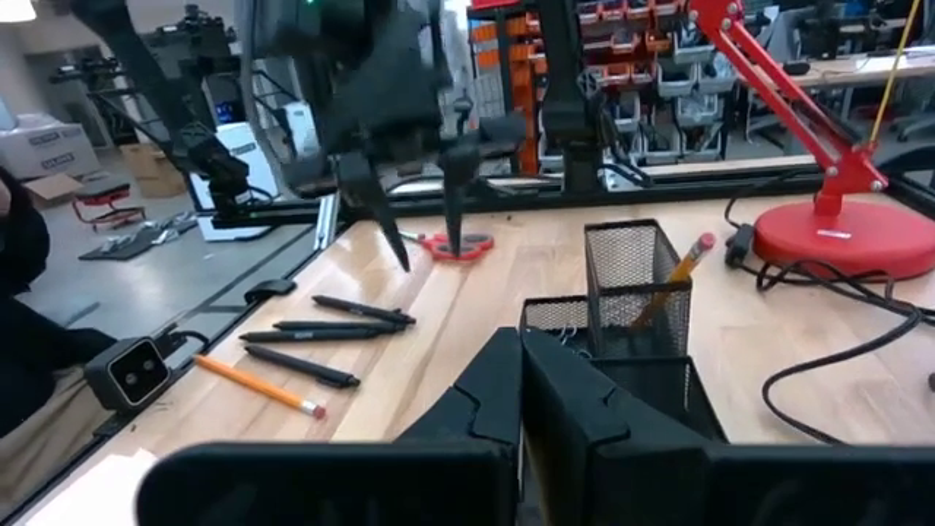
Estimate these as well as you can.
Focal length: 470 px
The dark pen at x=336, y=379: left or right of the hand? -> Left.
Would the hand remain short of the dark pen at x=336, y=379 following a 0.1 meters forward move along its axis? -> Yep.
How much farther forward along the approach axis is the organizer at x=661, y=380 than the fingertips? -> About 153 millimeters.
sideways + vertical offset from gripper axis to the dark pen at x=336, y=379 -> Left 121 millimeters, then down 170 millimeters.
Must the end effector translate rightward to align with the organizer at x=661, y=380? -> Yep.
